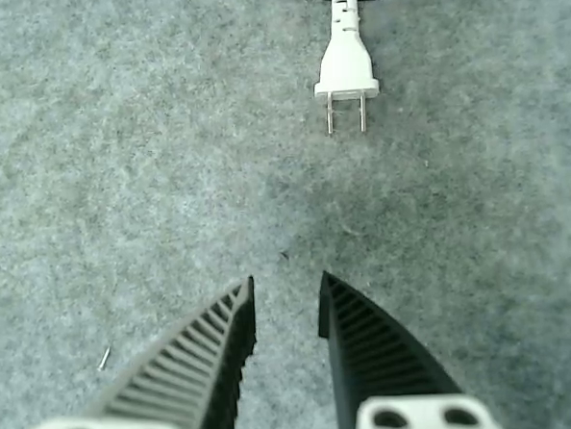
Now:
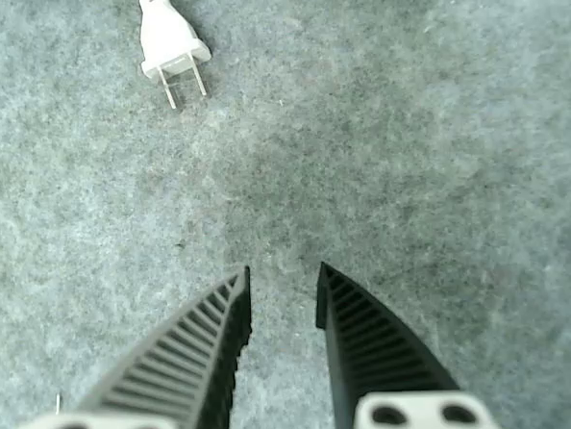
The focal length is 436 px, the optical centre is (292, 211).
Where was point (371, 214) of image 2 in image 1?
[475, 295]
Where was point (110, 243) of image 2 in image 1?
[213, 227]
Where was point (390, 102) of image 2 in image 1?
[526, 202]
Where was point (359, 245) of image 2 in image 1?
[454, 318]
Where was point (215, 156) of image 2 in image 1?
[347, 186]
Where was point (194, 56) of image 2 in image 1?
[366, 93]
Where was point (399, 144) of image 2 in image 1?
[521, 242]
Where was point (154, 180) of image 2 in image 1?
[279, 185]
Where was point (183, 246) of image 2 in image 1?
[286, 256]
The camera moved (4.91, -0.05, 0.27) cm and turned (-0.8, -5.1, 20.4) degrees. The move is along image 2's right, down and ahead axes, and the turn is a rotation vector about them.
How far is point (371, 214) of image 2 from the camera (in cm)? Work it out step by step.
Match in image 1: (475, 295)
Lens distortion: small
With the camera's turn undone = (475, 295) rotated by (0.8, 5.1, -20.4) degrees = (539, 213)
Disparity in x = 539 - 371 = 168 px
Pixels from centre = 539 - 292 = 247 px
Depth = (focal length * move right - pixels from centre * move ahead) / disparity = (436 * 4.91 - 247 * 0.27) / 168 = (2140.76 - 66.69) / 168 = 2074.07 / 168 = 12.3 cm
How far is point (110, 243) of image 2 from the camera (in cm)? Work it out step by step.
Match in image 1: (213, 227)
Lens distortion: small
With the camera's turn undone = (213, 227) rotated by (0.8, 5.1, -20.4) degrees = (261, 240)
Disparity in x = 261 - 110 = 151 px
Pixels from centre = 261 - 292 = -31 px
Depth = (focal length * move right - pixels from centre * move ahead) / disparity = (436 * 4.91 - (-31) * 0.27) / 151 = (2140.76 - (-8.37)) / 151 = 2149.13 / 151 = 14.2 cm
